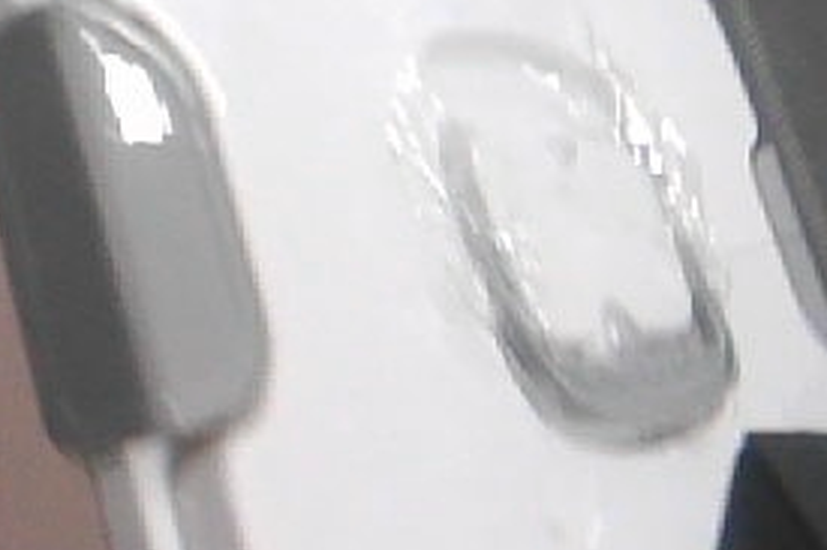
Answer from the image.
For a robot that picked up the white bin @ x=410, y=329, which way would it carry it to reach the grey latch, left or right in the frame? left
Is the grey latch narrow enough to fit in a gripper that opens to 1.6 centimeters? No.
